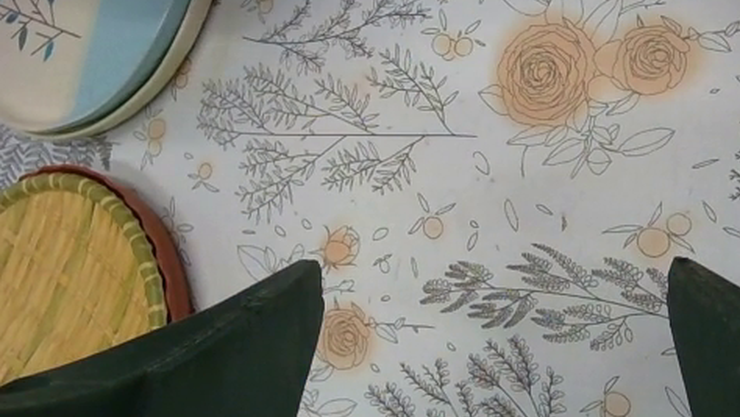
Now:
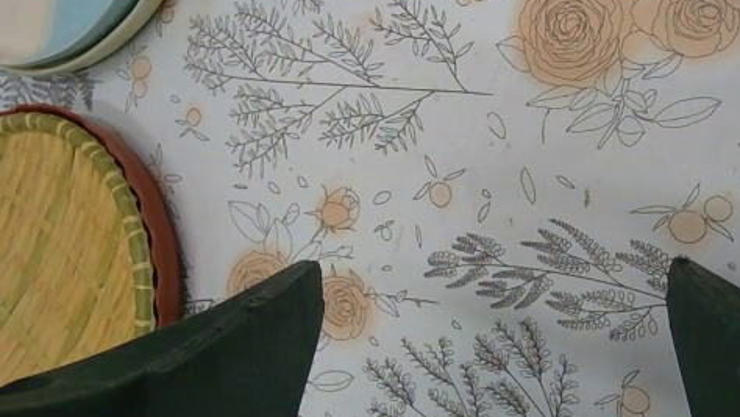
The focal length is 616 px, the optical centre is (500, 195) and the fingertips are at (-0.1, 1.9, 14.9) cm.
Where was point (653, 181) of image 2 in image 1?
[621, 204]
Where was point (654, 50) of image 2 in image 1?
[615, 90]
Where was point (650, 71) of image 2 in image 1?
[612, 108]
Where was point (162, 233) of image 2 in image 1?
[175, 278]
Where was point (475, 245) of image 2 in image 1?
[466, 272]
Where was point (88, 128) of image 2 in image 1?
[107, 185]
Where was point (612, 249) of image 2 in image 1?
[589, 266]
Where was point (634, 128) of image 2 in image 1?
[602, 159]
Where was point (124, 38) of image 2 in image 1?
[141, 103]
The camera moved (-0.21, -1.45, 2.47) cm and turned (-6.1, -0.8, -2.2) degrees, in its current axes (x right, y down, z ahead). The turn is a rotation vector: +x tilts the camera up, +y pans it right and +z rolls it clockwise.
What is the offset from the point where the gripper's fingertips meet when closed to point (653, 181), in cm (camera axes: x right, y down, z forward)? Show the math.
Same point in image 1: (621, 204)
Lens distortion: small
Without the rotation = (621, 204) rotated by (6.1, 0.8, 2.2) degrees = (631, 143)
Parallax in y = 143 - 181 = -38 px
Pixels from centre = 143 - 195 = -52 px
Depth = (focal length * move down - pixels from centre * move ahead) / parallax = (616 * (-1.45) - (-52) * 2.47) / (-38) = (-893.2 - (-128.44)) / (-38) = -764.76 / (-38) = 20.1 cm
Right of the camera = (x - centre x) * depth / focal length = (653 - 500) * 20.1 / 616 = 5.0 cm
Down from the camera = (y - centre y) * depth / focal length = (181 - 195) * 20.1 / 616 = -0.5 cm
Offset = (right, down, depth) - fingertips = (5.0, -0.5, 20.1) - (-0.1, 1.9, 14.9) = (5.1, -2.4, 5.2) cm
Would the fingertips close on that exact spot? no
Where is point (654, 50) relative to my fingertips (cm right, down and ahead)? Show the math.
Same point in image 1: (615, 90)
Lens distortion: small
Without the rotation = (615, 90) rotated by (6.1, 0.8, 2.2) degrees = (632, 25)
Parallax in y = 25 - 50 = -25 px
Pixels from centre = 25 - 195 = -170 px
Depth = (focal length * move down - pixels from centre * move ahead) / parallax = (616 * (-1.45) - (-170) * 2.47) / (-25) = (-893.2 - (-419.9)) / (-25) = -473.3 / (-25) = 18.9 cm
Right of the camera = (x - centre x) * depth / focal length = (654 - 500) * 18.9 / 616 = 4.7 cm
Down from the camera = (y - centre y) * depth / focal length = (50 - 195) * 18.9 / 616 = -4.4 cm
Offset = (right, down, depth) - fingertips = (4.7, -4.4, 18.9) - (-0.1, 1.9, 14.9) = (4.8, -6.3, 4.0) cm
Would the fingertips close on that exact spot? no
